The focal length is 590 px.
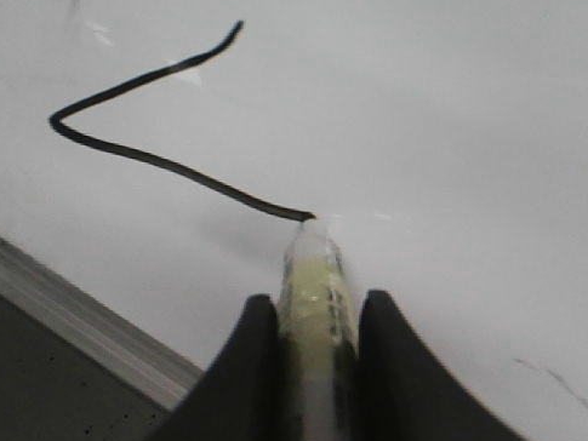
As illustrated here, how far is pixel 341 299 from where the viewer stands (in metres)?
0.109

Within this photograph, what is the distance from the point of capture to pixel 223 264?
0.188m

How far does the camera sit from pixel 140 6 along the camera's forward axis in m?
0.181

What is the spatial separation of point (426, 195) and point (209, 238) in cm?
6.9

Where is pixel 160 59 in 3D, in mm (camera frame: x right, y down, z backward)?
(-41, -49, -182)

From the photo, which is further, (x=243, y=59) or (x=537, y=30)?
(x=243, y=59)

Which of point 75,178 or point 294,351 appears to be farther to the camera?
point 75,178

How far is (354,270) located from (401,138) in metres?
0.041

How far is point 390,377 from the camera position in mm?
85

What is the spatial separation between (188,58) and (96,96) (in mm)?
35

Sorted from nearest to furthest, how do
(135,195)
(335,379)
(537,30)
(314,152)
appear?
(335,379) → (537,30) → (314,152) → (135,195)

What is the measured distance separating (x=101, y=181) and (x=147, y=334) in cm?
5.3

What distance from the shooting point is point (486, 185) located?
0.156 m

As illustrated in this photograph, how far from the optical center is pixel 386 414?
82 millimetres

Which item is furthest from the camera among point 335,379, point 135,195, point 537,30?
point 135,195

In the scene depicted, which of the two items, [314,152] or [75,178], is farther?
[75,178]

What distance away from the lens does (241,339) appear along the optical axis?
0.317 ft

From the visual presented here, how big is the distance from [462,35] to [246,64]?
6.2cm

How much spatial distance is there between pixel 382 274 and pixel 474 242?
0.091 ft

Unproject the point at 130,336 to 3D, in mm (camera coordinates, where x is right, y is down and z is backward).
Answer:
(-54, 38, -204)

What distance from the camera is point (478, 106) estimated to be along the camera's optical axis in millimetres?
153

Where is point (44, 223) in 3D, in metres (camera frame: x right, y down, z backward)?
(-0.085, 0.001, -0.209)

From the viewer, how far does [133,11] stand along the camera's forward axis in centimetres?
18.2
